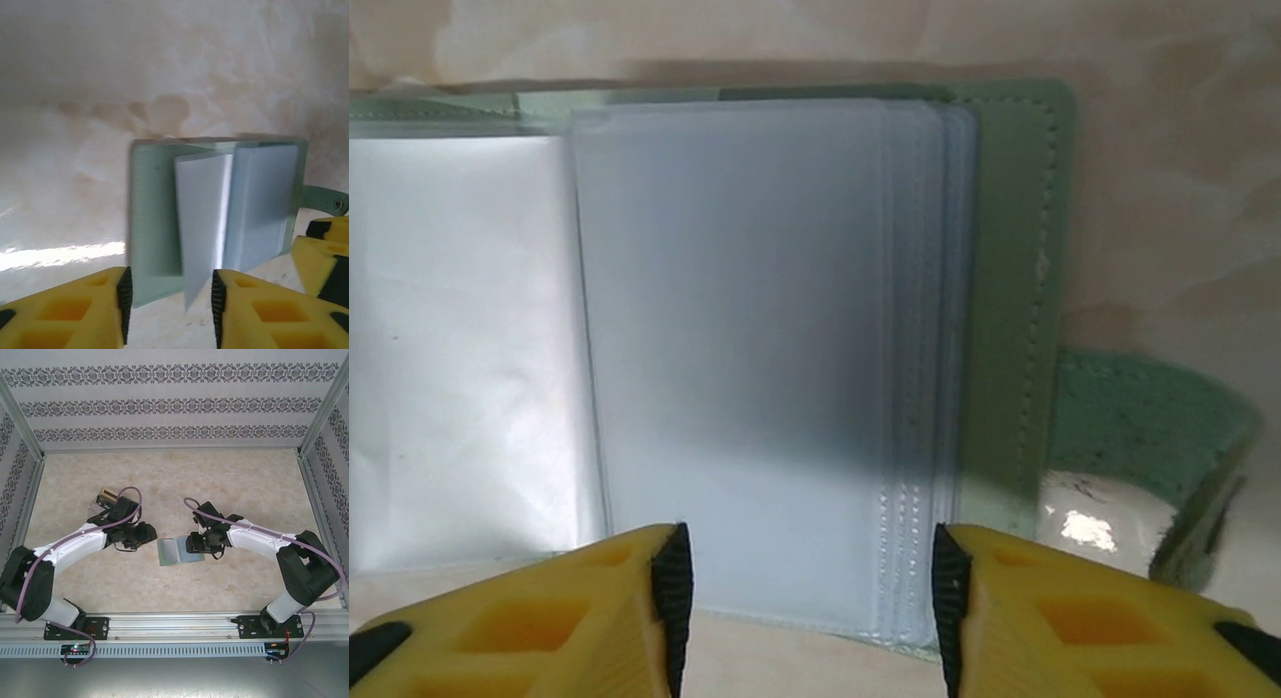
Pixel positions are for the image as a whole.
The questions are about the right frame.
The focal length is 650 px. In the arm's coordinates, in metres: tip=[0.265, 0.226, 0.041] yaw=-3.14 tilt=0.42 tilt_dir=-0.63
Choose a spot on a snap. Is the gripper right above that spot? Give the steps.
Snap: at (1136, 453)
Spot straight below the gripper: (856, 484)
Offset right in the image ≈ 0.046 m
Offset up in the image ≈ 0.010 m
Image right, in the arm's axes = (cos(yaw), sin(yaw)) = (cos(-3.14), sin(-3.14)) = (-1.000, -0.002)
Image up, in the arm's axes = (-sin(yaw), cos(yaw)) = (0.002, -1.000)
Move = offset right · image right + offset up · image up = 0.046 · (-1.000, -0.002) + 0.010 · (0.002, -1.000) = (-0.046, -0.010) m
Goal = tip + move = (0.265, 0.226) + (-0.046, -0.010) = (0.219, 0.216) m
Length of the move = √((-0.046)² + (-0.010)²) = 0.047 m
Lined up (within 0.02 m)? 0.047 ≥ 0.02, so no
